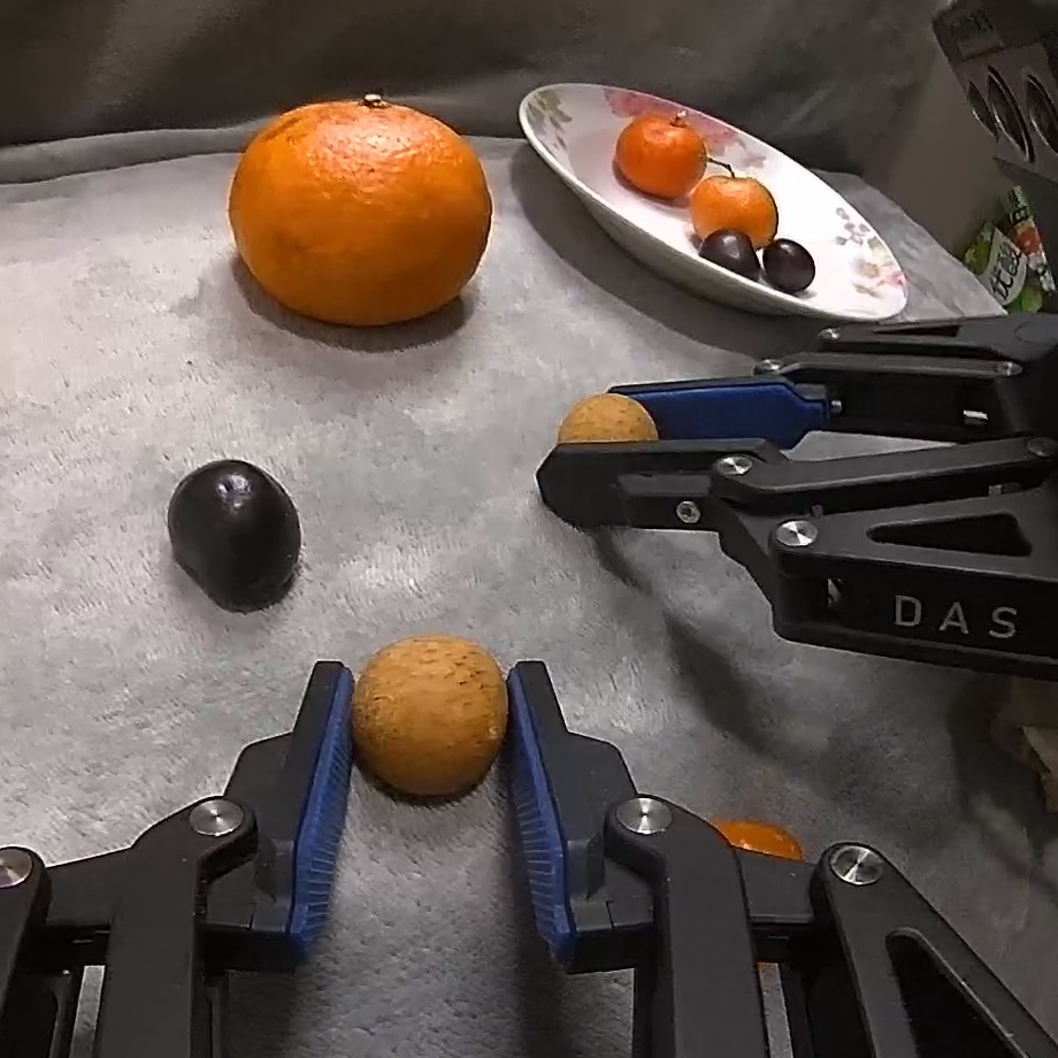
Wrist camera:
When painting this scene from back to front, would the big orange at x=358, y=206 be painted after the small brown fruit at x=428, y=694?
No
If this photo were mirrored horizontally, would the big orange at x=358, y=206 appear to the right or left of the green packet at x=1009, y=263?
Right
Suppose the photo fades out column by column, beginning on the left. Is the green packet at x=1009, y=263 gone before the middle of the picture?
No
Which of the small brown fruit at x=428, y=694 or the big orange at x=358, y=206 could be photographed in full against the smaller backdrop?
The small brown fruit
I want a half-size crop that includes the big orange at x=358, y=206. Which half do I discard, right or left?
Right
